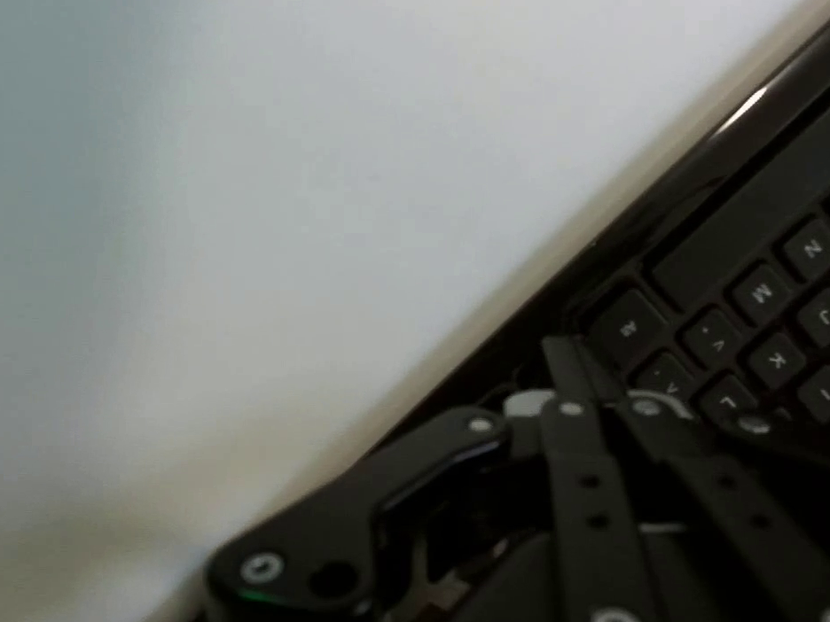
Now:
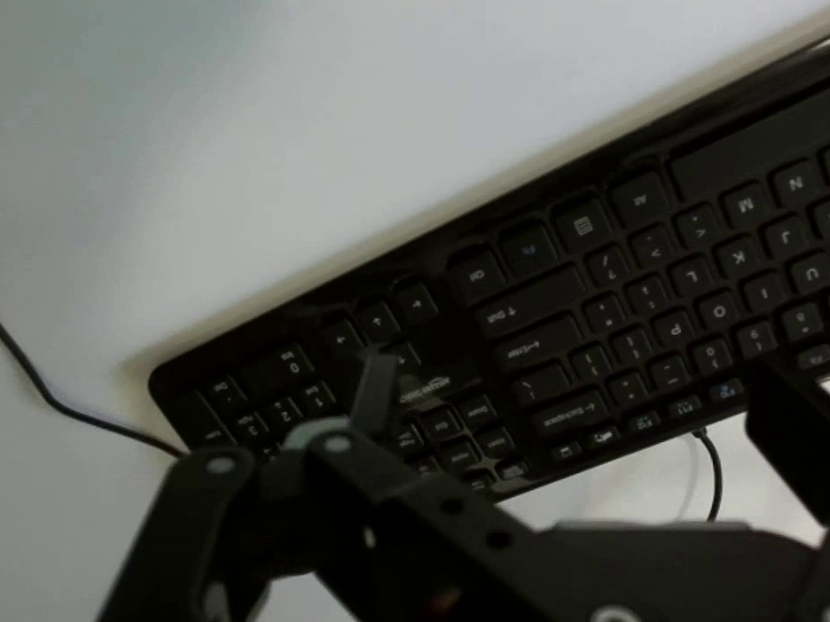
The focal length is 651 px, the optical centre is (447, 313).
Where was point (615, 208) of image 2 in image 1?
[598, 348]
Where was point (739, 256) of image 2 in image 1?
[778, 358]
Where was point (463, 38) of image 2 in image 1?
[333, 199]
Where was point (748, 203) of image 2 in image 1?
[764, 290]
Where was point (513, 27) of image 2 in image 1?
[394, 168]
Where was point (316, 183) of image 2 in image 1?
[195, 439]
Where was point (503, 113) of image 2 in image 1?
[415, 275]
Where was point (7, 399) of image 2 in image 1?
out of view
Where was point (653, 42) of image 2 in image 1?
[575, 135]
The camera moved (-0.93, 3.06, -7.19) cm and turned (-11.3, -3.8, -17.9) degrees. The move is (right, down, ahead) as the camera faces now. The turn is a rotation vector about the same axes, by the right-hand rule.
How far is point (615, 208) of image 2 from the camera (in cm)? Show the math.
Same point in image 1: (598, 348)
Lens distortion: small
With the camera's turn undone = (598, 348) rotated by (11.3, 3.8, 17.9) degrees = (646, 273)
Parallax in y = 273 - 208 = 65 px
Pixels from centre = 273 - 313 = -40 px
Depth = (focal length × move down - pixels from centre × move ahead) / parallax = (651 × 3.06 - (-40) × (-7.19)) / 65 = (1992.06 - 287.6) / 65 = 1704.46 / 65 = 26.2 cm
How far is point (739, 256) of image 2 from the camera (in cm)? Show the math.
Same point in image 1: (778, 358)
Lens distortion: small
With the camera's turn undone = (778, 358) rotated by (11.3, 3.8, 17.9) degrees = (819, 340)
Parallax in y = 340 - 256 = 84 px
Pixels from centre = 340 - 313 = 27 px
Depth = (focal length × move down - pixels from centre × move ahead) / parallax = (651 × 3.06 - 27 × (-7.19)) / 84 = (1992.06 - (-194.13)) / 84 = 2186.19 / 84 = 26.0 cm
